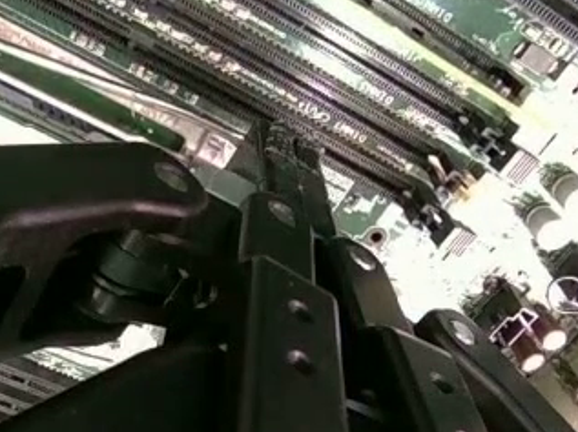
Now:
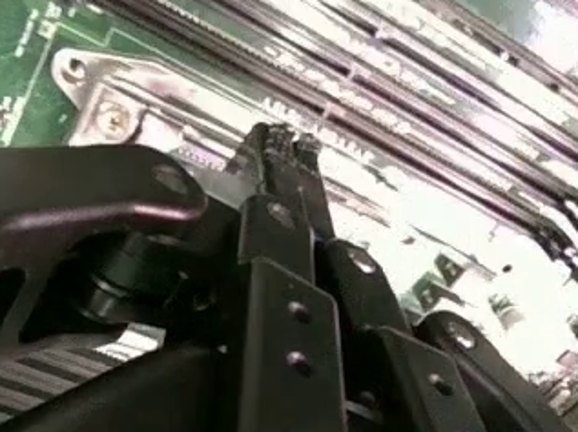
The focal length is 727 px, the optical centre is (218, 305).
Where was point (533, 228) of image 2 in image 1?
[394, 187]
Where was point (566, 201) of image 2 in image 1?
[429, 156]
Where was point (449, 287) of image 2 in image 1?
hidden
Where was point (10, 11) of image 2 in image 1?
out of view
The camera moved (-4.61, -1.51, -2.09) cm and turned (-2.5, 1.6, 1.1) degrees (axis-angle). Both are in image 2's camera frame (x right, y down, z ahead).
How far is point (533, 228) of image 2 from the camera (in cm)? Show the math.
Match in image 1: (394, 187)
Lens distortion: small
Without the rotation = (394, 187) rotated by (2.5, -1.6, -1.1) degrees = (371, 152)
Disparity in x = 371 - 533 = -162 px
Pixels from centre = 371 - 218 = 153 px
Depth = (focal length · move right - pixels from centre · move ahead) / disparity = (727 · (-4.61) - 153 · (-2.09)) / (-162) = (-3351.47 - (-319.77)) / (-162) = -3031.7 / (-162) = 18.7 cm
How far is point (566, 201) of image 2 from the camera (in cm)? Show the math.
Match in image 1: (429, 156)
Lens distortion: small
Without the rotation = (429, 156) rotated by (2.5, -1.6, -1.1) degrees = (406, 120)
Disparity in x = 406 - 566 = -160 px
Pixels from centre = 406 - 218 = 188 px
Depth = (focal length · move right - pixels from centre · move ahead) / disparity = (727 · (-4.61) - 188 · (-2.09)) / (-160) = (-3351.47 - (-392.92)) / (-160) = -2958.55 / (-160) = 18.5 cm
